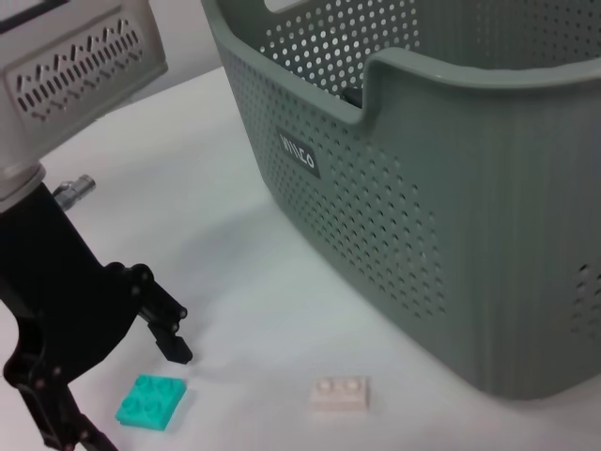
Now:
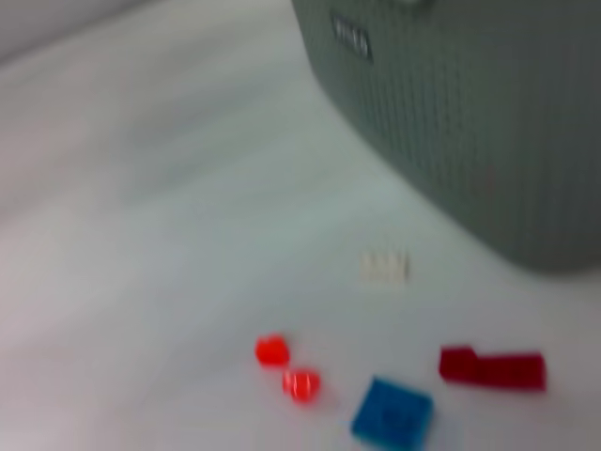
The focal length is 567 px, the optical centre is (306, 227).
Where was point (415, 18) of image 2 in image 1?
[357, 138]
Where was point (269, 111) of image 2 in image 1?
[220, 225]
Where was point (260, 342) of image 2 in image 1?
out of view
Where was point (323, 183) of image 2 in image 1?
[276, 301]
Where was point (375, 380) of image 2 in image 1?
out of view
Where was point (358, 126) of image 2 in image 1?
[311, 239]
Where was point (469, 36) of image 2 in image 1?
[411, 156]
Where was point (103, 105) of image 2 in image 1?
hidden
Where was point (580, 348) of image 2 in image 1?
out of view
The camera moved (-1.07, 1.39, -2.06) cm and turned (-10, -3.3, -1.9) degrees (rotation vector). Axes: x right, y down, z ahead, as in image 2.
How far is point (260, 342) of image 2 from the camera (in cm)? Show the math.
Same point in image 1: out of view, so can't triangulate
Depth by eye ≈ 32.6 cm
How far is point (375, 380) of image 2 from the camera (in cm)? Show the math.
Same point in image 1: out of view, so can't triangulate
Depth by eye ≈ 29.8 cm
